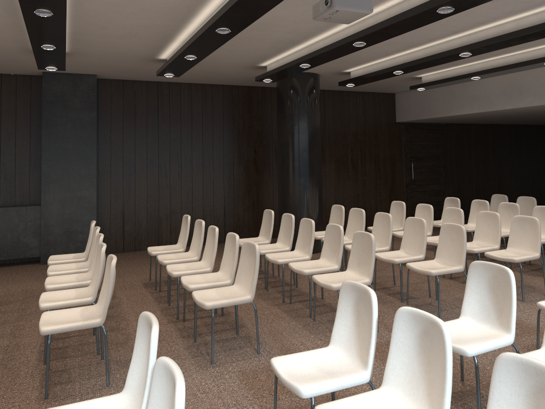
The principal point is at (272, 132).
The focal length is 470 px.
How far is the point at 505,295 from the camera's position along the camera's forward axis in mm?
3162

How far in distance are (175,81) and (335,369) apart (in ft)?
23.2

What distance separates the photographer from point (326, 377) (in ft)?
8.34

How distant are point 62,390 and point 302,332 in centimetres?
210

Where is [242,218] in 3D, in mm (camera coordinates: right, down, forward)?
(-596, 1737, 9408)

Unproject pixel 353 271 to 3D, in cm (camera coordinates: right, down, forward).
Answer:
(83, 143, 478)

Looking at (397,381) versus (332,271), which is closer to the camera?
(397,381)

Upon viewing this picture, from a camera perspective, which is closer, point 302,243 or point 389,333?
point 389,333

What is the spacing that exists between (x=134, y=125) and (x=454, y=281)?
233 inches

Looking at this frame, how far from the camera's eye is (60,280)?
15.6 ft

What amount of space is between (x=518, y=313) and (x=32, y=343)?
4797mm

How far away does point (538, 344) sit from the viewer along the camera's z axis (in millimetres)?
3773

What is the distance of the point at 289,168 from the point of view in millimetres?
8118

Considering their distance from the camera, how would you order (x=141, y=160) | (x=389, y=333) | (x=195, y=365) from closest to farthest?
(x=195, y=365) < (x=389, y=333) < (x=141, y=160)

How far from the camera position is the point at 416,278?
6.31 meters

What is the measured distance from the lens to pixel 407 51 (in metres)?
6.72

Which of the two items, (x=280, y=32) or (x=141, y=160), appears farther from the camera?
(x=141, y=160)

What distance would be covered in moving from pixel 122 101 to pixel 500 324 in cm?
718

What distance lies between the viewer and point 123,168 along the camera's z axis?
28.0 feet

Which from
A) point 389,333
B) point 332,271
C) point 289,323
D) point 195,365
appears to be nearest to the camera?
point 195,365

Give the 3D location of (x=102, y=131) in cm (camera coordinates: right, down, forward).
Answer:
(-306, -1, 842)

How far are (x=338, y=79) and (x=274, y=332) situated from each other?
5.51m

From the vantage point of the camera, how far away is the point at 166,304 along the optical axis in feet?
17.6
